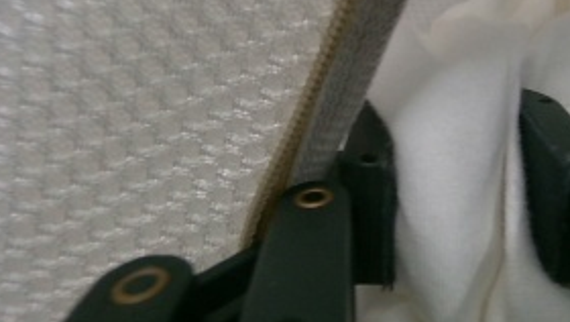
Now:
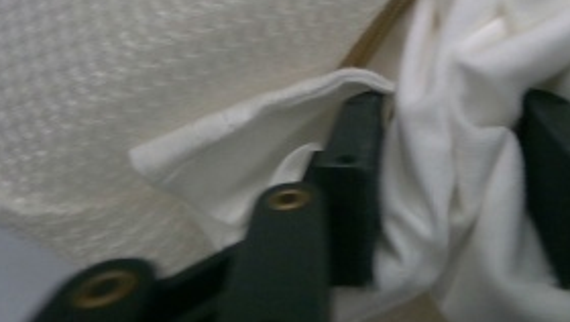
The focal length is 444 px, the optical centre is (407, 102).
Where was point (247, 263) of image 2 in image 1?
on the gripper
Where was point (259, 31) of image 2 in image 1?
moved
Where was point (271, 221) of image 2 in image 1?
on the gripper
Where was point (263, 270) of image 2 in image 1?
on the gripper
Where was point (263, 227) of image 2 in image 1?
on the gripper
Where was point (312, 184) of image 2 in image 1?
on the gripper
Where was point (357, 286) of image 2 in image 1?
on the gripper
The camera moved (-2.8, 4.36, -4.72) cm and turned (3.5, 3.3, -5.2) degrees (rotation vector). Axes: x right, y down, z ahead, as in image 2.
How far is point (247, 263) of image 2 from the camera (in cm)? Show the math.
Same point in image 1: it moves with the camera, so can't triangulate
Estimated depth ≈ 5.8 cm
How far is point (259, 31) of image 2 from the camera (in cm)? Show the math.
Same point in image 1: it moved, so can't triangulate
Estimated depth ≈ 11.4 cm
